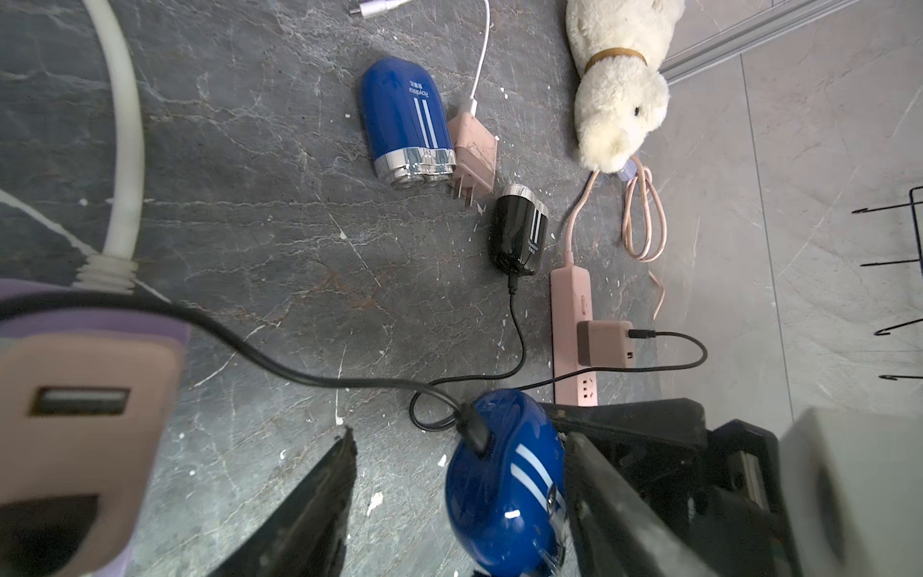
Question: Is moving up or moving down in the wrist cam view what aims the gripper at the loose pink adapter?
Answer: up

Question: how far left-right is the loose pink adapter relative to the hand
Give it in metres. No need to be exact.
Answer: right 0.01

Question: What advance is still needed to bring the fingertips level with the black shaver, in metres? No need to be exact. Leave out the unit.
Answer: 0.19

Question: How far to go forward till I'm level with the pink power strip, in metres? No need to be exact. Leave out the unit.
Answer: 0.22

Question: what's the side-to-side gap from the fingers to the black shaver
Give it in metres. No need to be exact.
Answer: right 0.05

Question: Which way is the pink power strip, left or right of the gripper jaws?
Answer: right

